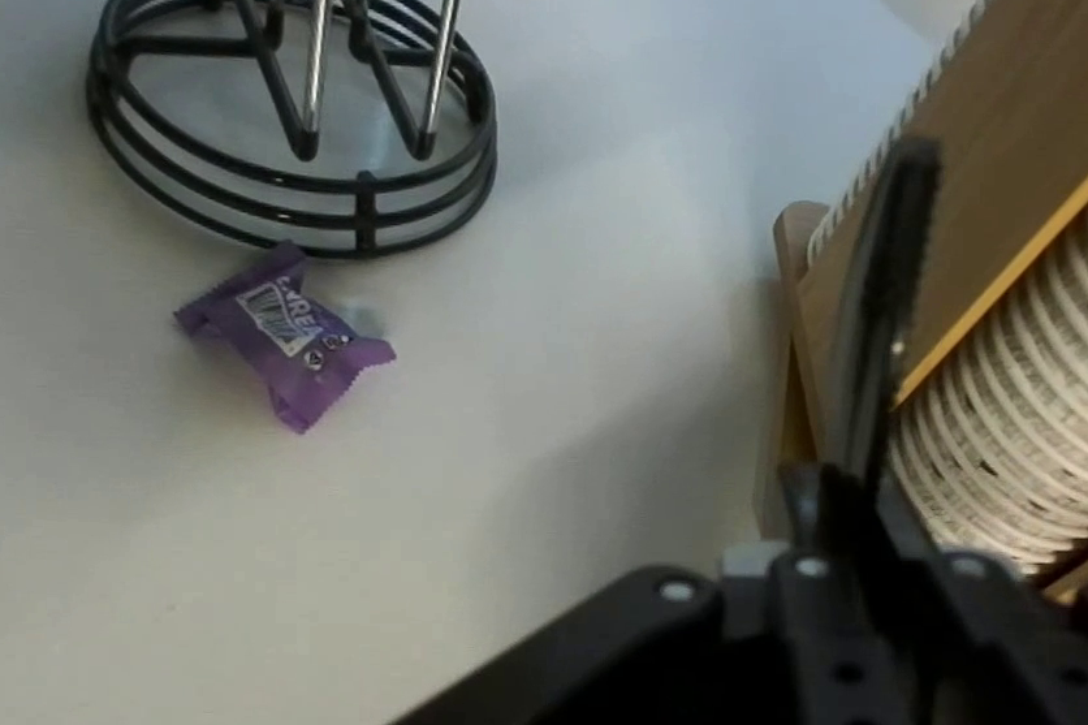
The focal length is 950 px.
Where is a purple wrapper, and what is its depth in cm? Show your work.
Pixel: (306, 352)
Edge pixels: (230, 278), (341, 395)
Span in pixels = √((341 − 230)² + (395 − 278)²) = 161 px
Actual span ≈ 5.8 cm
Distance from the camera = focal length × actual span ÷ span in pixels = 950 × 5.8 ÷ 161 = 34.2 cm
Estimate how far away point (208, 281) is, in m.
0.357
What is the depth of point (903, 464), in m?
0.356
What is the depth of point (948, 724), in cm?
12.4
